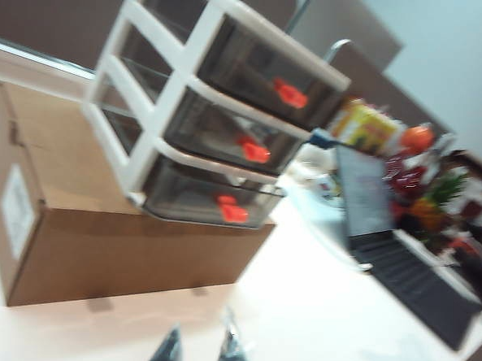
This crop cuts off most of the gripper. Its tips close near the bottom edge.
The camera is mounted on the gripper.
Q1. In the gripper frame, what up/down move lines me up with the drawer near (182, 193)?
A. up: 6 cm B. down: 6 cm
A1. B

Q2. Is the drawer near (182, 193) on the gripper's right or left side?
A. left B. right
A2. A

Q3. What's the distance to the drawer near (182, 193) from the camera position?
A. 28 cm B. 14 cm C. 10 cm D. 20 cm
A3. A

